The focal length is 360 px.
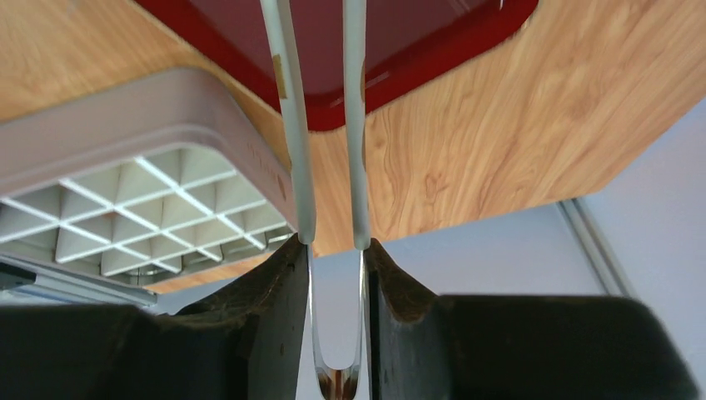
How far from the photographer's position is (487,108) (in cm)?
30.6

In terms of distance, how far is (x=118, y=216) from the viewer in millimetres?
272

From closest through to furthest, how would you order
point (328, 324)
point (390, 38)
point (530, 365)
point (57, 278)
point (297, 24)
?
point (530, 365), point (297, 24), point (390, 38), point (57, 278), point (328, 324)

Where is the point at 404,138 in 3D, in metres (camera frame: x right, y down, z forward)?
(0.049, -0.053, 0.320)

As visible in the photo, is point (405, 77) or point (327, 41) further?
point (405, 77)

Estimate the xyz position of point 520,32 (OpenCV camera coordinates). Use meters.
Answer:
(0.115, -0.111, 0.237)

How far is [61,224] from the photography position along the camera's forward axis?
234mm

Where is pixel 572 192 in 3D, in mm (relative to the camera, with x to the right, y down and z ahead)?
(333, -8, 530)

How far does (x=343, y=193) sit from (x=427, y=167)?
9.4cm

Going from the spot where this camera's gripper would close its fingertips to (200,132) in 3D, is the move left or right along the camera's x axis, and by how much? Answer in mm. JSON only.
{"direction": "left", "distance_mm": 74}

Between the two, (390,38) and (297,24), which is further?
(390,38)

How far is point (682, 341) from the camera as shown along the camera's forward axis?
0.456 metres

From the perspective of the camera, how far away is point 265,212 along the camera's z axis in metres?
0.302

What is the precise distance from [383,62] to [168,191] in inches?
6.34

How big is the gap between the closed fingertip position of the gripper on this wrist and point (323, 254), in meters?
0.407

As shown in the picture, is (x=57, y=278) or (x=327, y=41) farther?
(x=57, y=278)

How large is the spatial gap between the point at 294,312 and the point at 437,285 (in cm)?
48.9

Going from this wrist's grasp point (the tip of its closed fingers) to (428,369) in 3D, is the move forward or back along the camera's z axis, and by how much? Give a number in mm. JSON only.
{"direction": "back", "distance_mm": 107}

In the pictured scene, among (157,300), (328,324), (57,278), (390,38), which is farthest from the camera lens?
(157,300)

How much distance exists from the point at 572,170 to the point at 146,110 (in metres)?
0.475

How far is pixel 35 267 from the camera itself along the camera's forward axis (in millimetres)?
404

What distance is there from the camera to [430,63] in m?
0.229

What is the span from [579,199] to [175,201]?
600mm

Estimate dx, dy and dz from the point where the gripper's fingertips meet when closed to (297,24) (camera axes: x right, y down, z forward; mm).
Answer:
(-23, -115, 49)

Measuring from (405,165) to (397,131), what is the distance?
6.0 cm

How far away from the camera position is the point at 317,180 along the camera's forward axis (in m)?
0.355

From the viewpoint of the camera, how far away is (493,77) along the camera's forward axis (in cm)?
27.3
